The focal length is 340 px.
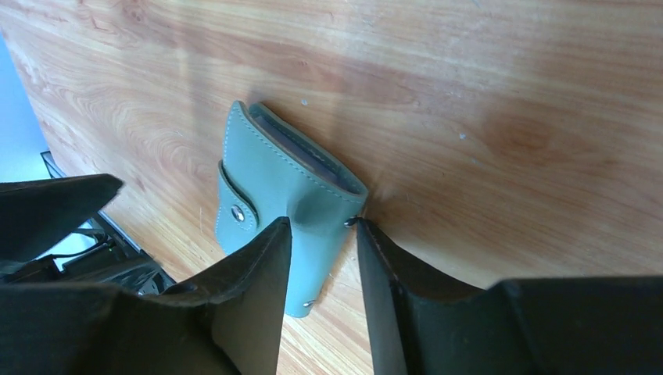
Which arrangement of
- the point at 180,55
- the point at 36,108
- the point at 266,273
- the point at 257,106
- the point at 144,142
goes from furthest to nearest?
1. the point at 36,108
2. the point at 144,142
3. the point at 180,55
4. the point at 257,106
5. the point at 266,273

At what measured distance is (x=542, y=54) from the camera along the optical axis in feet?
0.282

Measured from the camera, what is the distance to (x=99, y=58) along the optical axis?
273 millimetres

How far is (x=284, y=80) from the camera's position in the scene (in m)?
0.148

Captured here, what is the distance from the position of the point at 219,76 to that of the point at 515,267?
16.3 cm

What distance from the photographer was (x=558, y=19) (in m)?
0.082

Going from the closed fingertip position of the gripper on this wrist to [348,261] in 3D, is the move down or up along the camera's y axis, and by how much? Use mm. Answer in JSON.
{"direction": "down", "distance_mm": 20}

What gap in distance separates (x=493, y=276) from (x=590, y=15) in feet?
0.273

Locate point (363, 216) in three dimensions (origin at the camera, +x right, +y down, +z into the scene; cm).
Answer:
(1.6, 1.3, 14.9)

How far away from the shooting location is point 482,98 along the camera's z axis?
0.327ft

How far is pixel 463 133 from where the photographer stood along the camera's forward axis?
0.107 m

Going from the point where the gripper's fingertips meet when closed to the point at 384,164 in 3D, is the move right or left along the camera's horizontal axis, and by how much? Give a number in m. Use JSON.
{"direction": "right", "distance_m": 0.023}

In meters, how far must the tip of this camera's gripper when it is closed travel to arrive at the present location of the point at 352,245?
0.020

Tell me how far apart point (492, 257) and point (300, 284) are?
0.096 meters

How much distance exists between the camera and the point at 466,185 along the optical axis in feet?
0.371

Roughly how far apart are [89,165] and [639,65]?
1.659 ft

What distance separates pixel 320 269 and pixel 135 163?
237 millimetres

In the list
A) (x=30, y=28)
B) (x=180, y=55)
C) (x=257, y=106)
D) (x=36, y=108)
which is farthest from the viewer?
(x=36, y=108)

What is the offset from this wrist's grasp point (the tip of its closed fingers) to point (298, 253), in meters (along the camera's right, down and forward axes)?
(-0.014, 0.015, 0.013)

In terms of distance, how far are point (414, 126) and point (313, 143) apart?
0.048 metres

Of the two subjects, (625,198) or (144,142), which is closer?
(625,198)

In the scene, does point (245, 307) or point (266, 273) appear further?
point (266, 273)

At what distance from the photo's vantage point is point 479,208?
11.3 cm

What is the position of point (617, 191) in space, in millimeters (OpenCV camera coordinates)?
(76, 2, 87)

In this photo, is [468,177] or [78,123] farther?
[78,123]

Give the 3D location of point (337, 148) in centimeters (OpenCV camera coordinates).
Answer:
(0.4, -1.6, 14.4)

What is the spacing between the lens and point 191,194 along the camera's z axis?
10.11 inches
